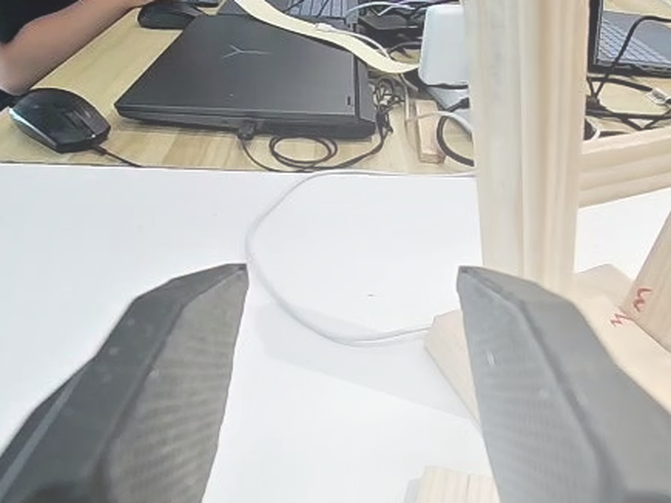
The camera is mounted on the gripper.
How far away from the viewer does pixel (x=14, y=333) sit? Approx. 10.3 inches.
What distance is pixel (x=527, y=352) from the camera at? Approx. 2.5 inches.
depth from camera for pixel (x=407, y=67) Approx. 21.6 inches.
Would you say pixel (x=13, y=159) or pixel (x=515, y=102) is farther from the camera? Pixel (x=13, y=159).
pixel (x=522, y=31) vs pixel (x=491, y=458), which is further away Pixel (x=522, y=31).
